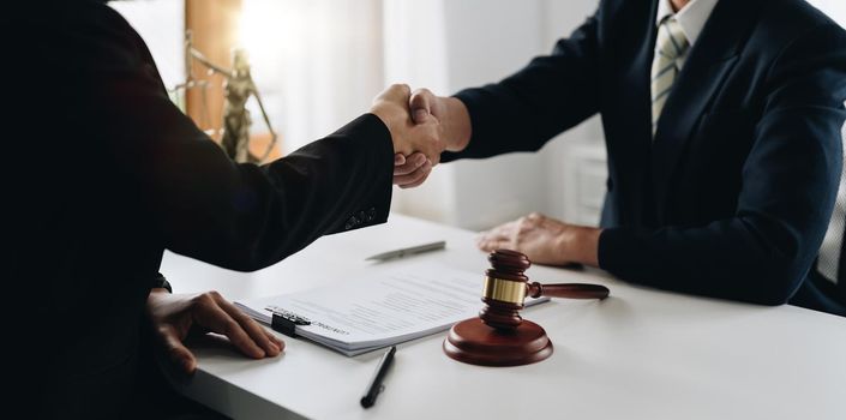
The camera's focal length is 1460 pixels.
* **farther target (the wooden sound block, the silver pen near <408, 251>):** The silver pen.
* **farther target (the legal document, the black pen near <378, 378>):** The legal document.
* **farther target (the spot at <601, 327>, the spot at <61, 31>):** The spot at <601, 327>.
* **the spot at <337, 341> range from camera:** 1.44 metres.
